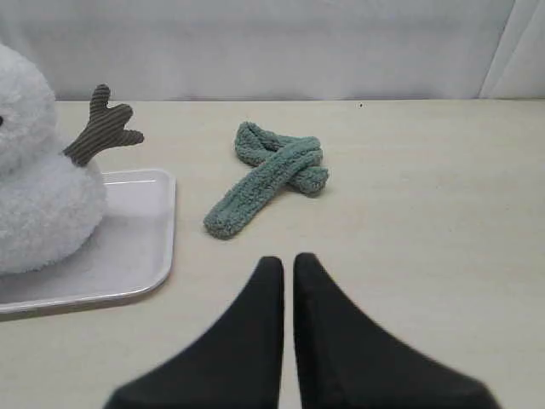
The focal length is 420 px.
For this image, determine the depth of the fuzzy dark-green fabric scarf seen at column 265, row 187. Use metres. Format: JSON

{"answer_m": 0.447}

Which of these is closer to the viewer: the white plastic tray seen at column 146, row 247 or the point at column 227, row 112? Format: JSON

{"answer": "white plastic tray seen at column 146, row 247"}

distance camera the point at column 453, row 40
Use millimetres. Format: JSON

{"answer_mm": 641}

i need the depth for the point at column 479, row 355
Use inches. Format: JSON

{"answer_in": 12.0}

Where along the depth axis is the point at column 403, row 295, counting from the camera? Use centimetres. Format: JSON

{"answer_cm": 35.0}

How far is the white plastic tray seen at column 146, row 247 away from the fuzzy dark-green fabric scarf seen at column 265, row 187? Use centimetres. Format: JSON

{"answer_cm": 13.5}

